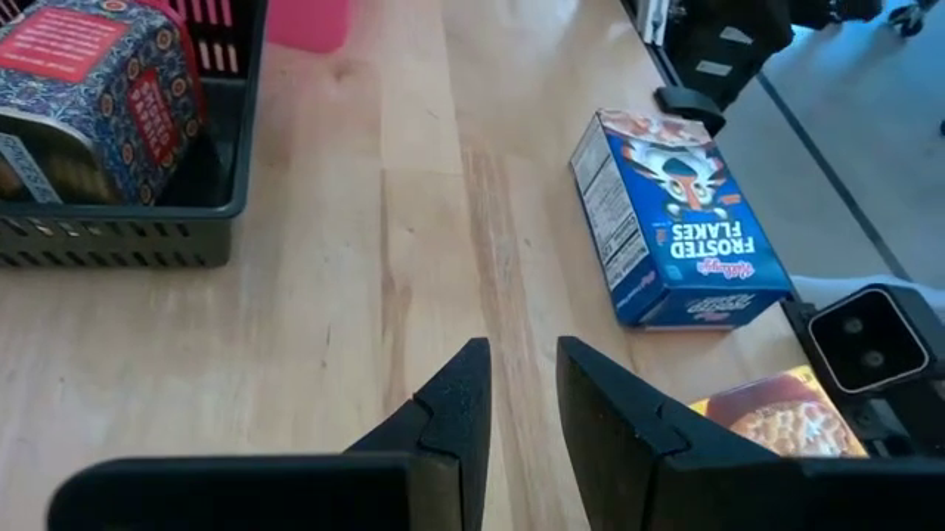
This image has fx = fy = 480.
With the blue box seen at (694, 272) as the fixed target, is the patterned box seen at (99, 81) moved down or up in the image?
down
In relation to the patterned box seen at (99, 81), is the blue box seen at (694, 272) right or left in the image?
right
